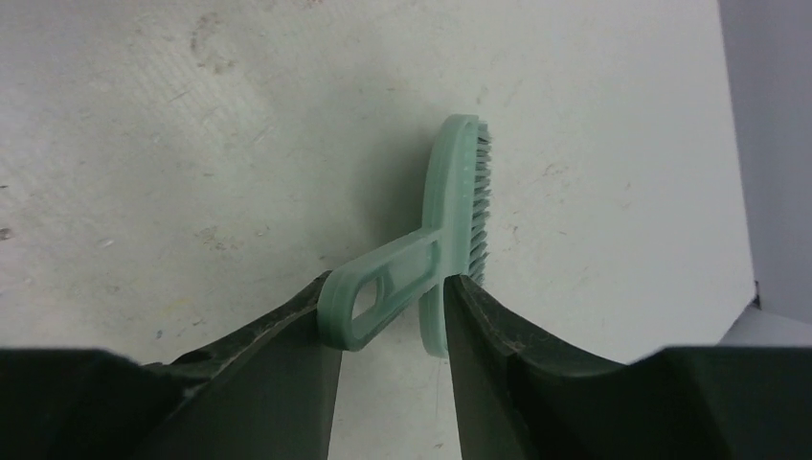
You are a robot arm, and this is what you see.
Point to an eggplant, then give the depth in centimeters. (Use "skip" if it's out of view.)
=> skip
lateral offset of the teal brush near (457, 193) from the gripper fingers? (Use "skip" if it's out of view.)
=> 2.8 centimeters right.
